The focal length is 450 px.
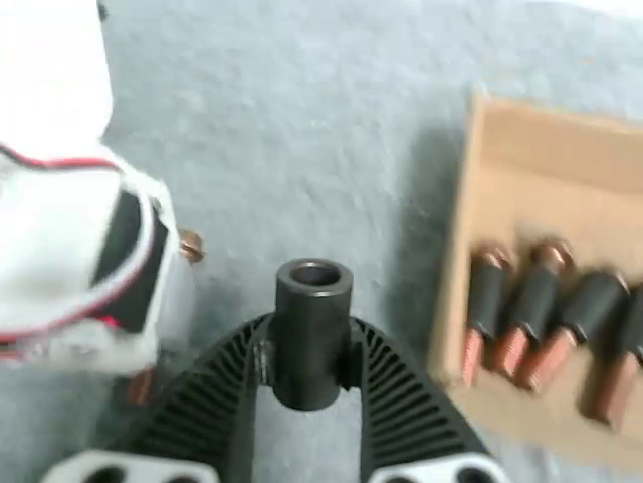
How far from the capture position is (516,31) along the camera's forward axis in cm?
35.0

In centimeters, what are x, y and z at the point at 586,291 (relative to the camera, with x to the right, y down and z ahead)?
(11.0, 2.1, 19.7)

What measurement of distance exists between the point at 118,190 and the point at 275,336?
0.165 feet

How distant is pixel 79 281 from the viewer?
0.093m

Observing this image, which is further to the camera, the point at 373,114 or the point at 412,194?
the point at 373,114

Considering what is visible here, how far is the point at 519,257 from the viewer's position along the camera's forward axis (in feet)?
0.730

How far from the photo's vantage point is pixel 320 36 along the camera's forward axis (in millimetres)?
330

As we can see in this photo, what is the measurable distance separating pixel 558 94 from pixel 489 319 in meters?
0.200

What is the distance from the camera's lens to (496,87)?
1.006 ft

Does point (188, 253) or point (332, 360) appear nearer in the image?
point (332, 360)

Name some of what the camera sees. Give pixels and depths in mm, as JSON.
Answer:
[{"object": "black sleeve", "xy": [312, 326], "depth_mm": 106}, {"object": "box", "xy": [522, 151], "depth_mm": 247}]

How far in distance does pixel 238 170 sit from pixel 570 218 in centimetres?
17.9

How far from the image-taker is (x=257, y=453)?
0.166m

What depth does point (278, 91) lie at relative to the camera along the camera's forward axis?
0.290 m

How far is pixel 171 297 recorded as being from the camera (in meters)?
0.128

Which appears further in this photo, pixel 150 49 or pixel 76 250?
pixel 150 49

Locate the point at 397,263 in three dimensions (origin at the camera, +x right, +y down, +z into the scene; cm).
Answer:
(3.1, 1.0, 21.9)

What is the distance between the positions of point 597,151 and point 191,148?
0.716ft
